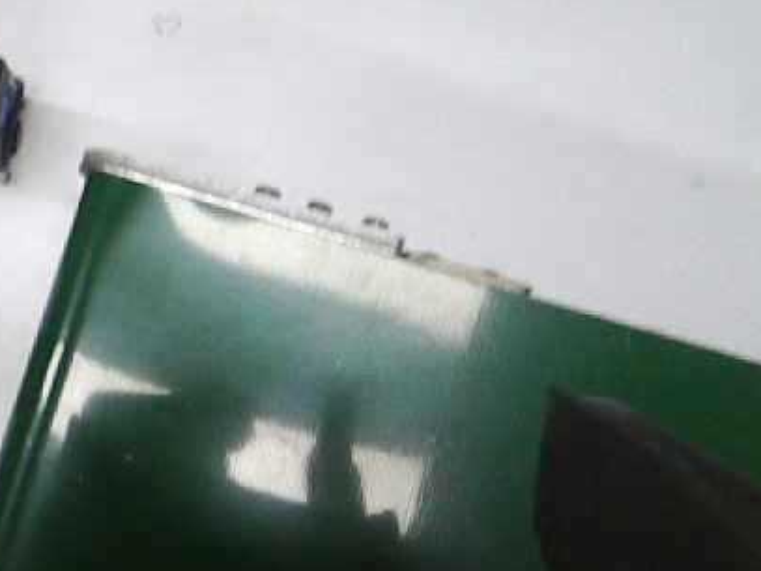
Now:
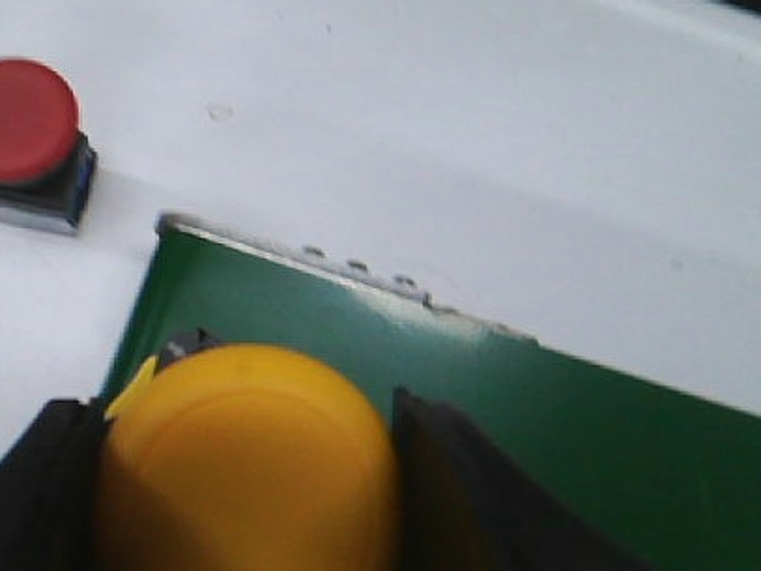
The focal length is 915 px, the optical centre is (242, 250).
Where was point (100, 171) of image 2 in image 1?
[30, 103]
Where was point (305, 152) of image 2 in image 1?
[268, 73]
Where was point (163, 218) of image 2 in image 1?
[88, 157]
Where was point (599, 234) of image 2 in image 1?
[607, 156]
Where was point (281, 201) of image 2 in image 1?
[241, 130]
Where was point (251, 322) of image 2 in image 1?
[192, 281]
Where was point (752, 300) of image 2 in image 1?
out of view
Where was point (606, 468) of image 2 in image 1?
hidden
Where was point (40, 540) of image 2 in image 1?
on the gripper
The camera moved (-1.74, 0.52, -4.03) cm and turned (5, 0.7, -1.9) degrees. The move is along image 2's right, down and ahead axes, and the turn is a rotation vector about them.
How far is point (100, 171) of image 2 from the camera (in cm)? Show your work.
Same point in image 1: (30, 103)
Lens distortion: small
Corrected for the turn = (30, 103) rotated by (-5, -0.7, 1.9) degrees = (24, 177)
Parallax in x = 24 - 100 = -76 px
Pixels from centre = 24 - 242 = -218 px
Depth = (focal length * move right - pixels from centre * move ahead) / parallax = (915 * (-1.74) - (-218) * (-4.03)) / (-76) = (-1592.1 - 878.54) / (-76) = -2470.64 / (-76) = 32.5 cm
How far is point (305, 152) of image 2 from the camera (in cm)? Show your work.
Same point in image 1: (268, 73)
Lens distortion: small
Corrected for the turn = (268, 73) rotated by (-5, -0.7, 1.9) degrees = (261, 155)
Parallax in x = 261 - 305 = -44 px
Pixels from centre = 261 - 242 = 19 px
Depth = (focal length * move right - pixels from centre * move ahead) / parallax = (915 * (-1.74) - 19 * (-4.03)) / (-44) = (-1592.1 - (-76.57)) / (-44) = -1515.53 / (-44) = 34.4 cm
